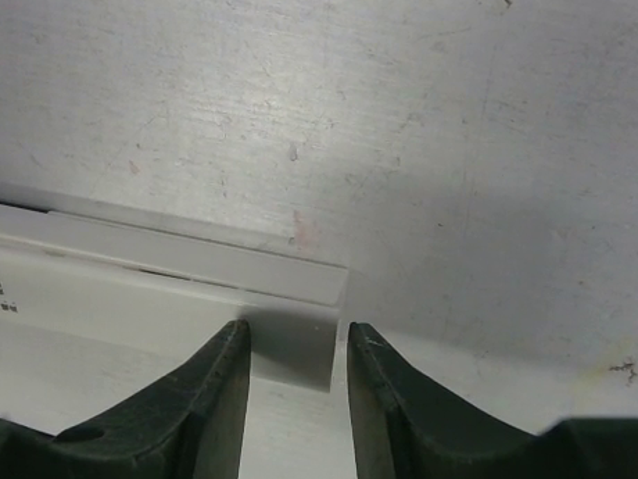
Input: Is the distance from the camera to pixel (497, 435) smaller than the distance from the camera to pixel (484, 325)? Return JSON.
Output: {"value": true}
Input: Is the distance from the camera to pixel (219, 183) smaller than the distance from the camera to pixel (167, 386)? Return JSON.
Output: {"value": false}
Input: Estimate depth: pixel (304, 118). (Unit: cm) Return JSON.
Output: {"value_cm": 14.6}
